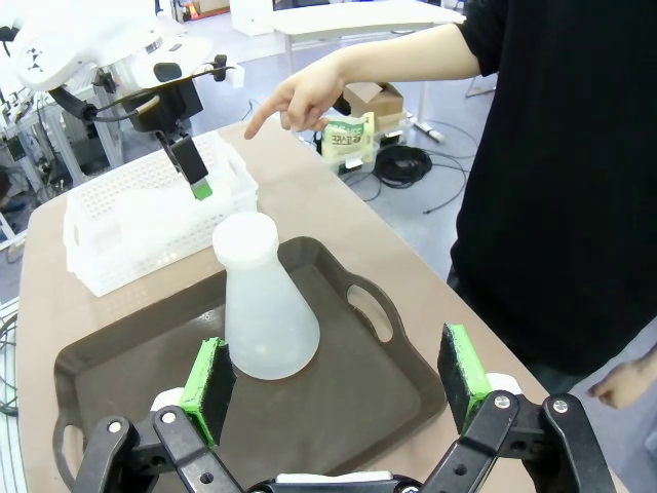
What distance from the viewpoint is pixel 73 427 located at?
1.062 feet

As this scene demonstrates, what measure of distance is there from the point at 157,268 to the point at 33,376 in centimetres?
24.5

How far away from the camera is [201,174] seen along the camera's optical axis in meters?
0.42

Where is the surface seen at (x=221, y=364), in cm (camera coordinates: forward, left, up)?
(12.1, 3.7, -3.8)

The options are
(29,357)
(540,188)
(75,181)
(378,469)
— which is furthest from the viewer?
(75,181)

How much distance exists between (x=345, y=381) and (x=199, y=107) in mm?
356

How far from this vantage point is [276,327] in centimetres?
33.0

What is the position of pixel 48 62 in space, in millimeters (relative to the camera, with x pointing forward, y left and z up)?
(247, 268, 184)

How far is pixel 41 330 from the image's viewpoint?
42.1 cm

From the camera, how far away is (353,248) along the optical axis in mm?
506

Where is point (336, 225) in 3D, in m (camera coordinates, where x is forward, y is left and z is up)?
(0.537, -0.010, 0.042)

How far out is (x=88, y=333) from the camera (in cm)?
42.0

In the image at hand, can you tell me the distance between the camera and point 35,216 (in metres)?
0.60

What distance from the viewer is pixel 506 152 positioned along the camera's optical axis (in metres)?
0.39

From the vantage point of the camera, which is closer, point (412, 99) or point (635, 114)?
point (635, 114)

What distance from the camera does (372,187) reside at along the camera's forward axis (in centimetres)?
195.4

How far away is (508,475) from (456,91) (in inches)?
125.35

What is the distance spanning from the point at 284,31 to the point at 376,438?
5.174ft

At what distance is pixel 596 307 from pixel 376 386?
268mm

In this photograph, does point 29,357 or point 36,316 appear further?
point 36,316

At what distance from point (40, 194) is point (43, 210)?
1.59m

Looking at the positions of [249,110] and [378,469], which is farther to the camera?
[249,110]

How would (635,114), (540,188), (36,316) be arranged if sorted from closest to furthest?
(635,114)
(540,188)
(36,316)
